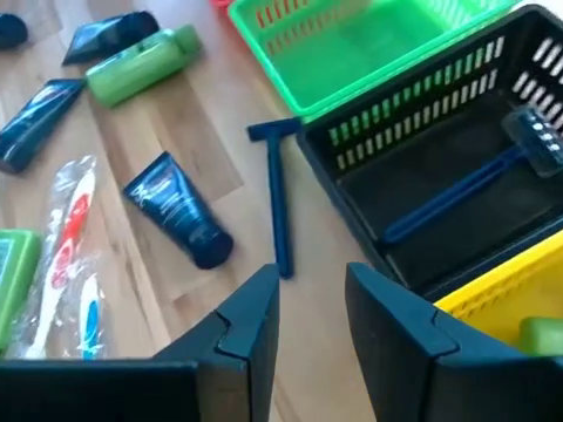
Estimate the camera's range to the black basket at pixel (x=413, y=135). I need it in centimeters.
24.6 cm.
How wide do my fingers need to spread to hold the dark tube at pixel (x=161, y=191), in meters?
0.031 m.
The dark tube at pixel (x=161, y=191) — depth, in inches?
10.3 in.
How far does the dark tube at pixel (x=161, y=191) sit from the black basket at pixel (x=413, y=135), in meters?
0.172 m.
